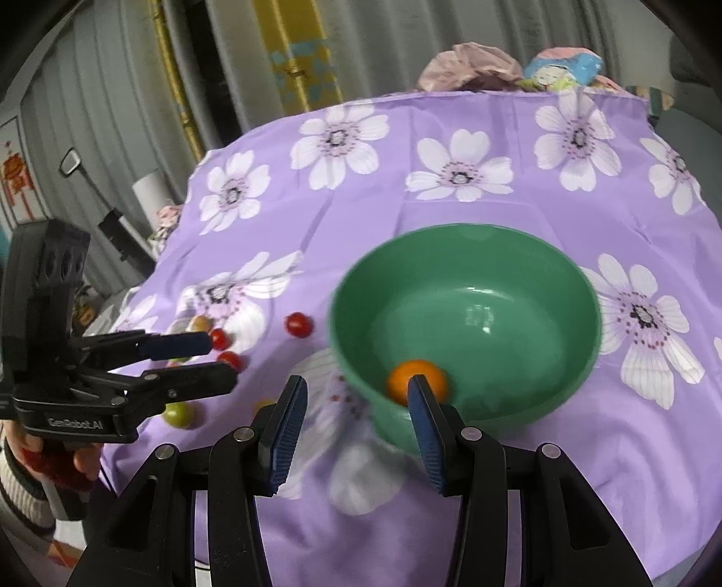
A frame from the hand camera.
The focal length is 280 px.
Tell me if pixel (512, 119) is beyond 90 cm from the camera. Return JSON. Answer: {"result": false}
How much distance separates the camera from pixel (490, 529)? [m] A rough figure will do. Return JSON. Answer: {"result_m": 0.04}
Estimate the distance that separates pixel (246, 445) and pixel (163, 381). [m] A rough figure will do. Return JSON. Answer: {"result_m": 0.07}
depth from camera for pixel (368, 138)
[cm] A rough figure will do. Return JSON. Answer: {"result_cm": 55}
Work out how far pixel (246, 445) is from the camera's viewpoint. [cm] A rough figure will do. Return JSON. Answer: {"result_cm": 7}
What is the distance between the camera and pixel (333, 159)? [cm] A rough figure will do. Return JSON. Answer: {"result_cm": 58}
